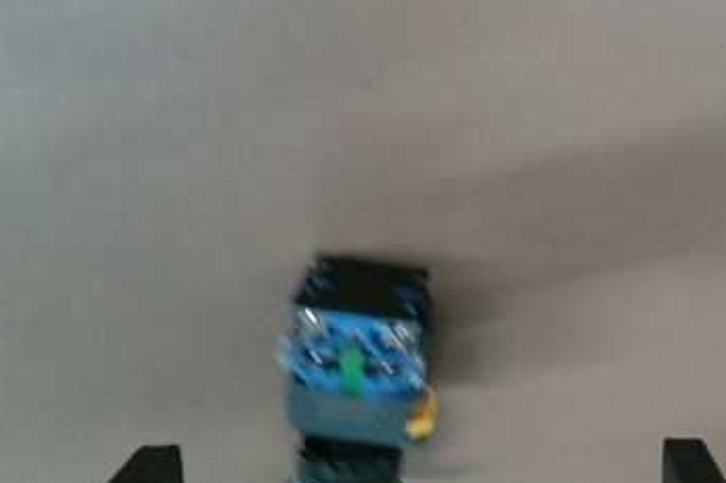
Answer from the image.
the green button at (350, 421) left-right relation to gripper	left
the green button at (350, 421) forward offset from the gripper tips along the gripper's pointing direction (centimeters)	4.4
